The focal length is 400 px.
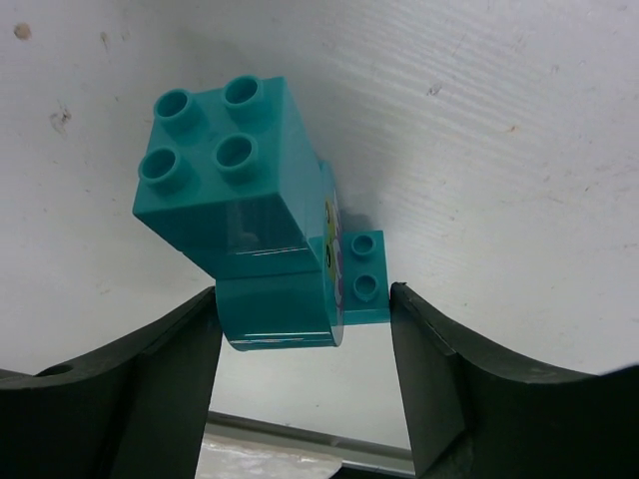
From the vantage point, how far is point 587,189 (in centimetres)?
15.4

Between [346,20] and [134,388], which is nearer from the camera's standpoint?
[134,388]

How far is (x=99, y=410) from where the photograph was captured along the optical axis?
0.212ft

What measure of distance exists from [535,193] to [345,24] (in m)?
0.098

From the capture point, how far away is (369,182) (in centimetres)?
15.2

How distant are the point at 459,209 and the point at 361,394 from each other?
0.481 feet

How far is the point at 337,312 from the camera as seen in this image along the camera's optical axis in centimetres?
12.8

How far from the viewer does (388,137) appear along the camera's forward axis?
14.0 centimetres

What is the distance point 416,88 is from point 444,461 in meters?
0.108

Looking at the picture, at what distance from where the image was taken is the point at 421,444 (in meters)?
0.103

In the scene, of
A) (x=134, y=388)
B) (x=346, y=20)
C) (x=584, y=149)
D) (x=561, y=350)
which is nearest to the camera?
(x=134, y=388)

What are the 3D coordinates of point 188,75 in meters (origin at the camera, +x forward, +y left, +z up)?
(0.126, 0.043, 0.054)

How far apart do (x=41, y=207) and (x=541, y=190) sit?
0.658 ft

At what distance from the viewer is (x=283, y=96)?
8.9cm

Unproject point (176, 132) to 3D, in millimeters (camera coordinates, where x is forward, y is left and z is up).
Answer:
(90, 33, 25)

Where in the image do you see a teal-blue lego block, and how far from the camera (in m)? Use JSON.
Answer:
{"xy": [239, 201], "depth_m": 0.079}

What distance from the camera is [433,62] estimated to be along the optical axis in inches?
4.87

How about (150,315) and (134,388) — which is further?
(150,315)
